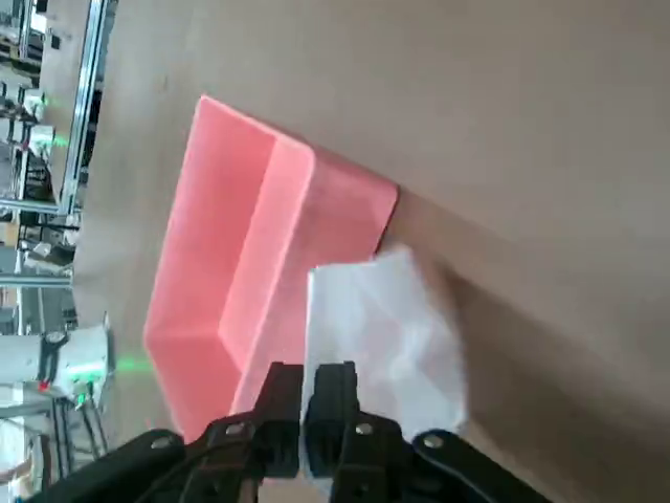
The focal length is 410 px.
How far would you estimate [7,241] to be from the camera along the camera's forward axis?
439.5 cm

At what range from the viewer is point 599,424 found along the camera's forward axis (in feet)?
0.751

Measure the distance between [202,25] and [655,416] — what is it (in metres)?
0.834

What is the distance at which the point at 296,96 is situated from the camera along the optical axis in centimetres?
48.4

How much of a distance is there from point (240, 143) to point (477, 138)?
0.288 metres

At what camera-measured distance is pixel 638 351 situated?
218 millimetres

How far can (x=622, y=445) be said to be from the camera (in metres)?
0.220

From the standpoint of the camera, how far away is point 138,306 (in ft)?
2.931

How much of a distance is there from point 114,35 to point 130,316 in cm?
97.0

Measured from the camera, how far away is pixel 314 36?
0.465 metres

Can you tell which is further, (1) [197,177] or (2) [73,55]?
(2) [73,55]

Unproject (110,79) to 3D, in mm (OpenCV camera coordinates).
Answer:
(-737, -571, 1298)

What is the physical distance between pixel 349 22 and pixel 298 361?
347 mm

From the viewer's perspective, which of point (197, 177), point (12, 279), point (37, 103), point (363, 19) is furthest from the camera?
point (37, 103)

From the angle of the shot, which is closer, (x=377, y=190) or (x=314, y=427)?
(x=314, y=427)

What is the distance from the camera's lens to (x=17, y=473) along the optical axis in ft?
5.569

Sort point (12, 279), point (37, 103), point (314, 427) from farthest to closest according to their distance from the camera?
point (37, 103), point (12, 279), point (314, 427)

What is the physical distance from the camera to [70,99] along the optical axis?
1.989m

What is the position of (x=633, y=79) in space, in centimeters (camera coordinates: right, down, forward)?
(16.8, -10.1, 22.9)

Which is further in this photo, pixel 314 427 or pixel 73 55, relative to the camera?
pixel 73 55

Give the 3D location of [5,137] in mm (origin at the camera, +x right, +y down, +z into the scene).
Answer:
(-2306, -818, 2786)

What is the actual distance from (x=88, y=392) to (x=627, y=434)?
1.139 meters

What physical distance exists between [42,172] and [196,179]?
5333mm
